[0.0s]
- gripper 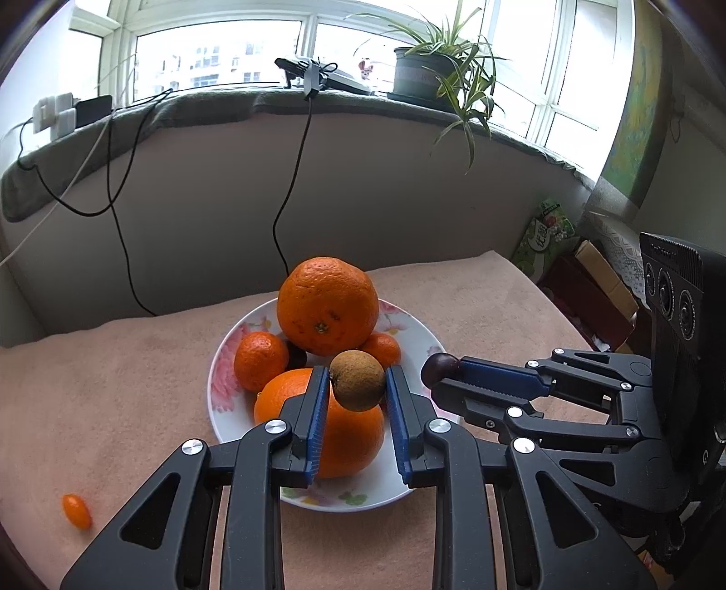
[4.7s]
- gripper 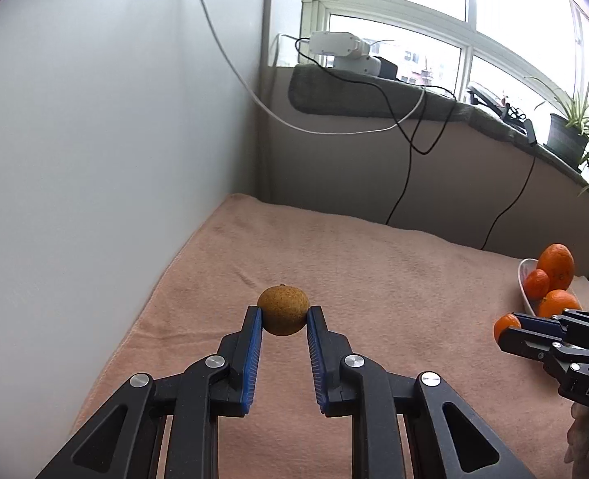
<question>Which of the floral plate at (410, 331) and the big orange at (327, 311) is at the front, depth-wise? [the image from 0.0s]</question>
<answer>the big orange</answer>
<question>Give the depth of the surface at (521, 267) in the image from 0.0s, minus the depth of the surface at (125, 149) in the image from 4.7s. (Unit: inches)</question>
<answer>23.6 inches</answer>
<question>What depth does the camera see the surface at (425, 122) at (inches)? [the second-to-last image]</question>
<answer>14.4 inches</answer>
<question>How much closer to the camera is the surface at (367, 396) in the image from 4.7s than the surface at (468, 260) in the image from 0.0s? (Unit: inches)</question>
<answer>13.0 inches</answer>
